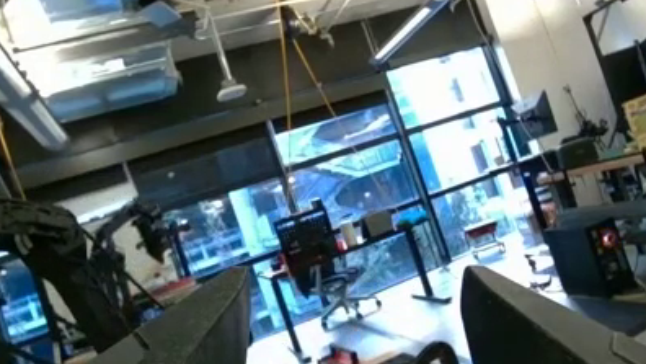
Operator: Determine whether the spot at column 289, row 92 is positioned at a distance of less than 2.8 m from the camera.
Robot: No.
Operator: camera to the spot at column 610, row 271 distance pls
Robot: 2.9 m.
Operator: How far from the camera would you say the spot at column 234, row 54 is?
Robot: 4.7 m.
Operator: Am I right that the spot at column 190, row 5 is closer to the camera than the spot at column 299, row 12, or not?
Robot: Yes.
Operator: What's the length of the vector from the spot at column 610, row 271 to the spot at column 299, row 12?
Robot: 3.0 m.
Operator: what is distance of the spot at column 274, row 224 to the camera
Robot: 4.1 m.
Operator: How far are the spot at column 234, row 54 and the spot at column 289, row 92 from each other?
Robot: 0.6 m.
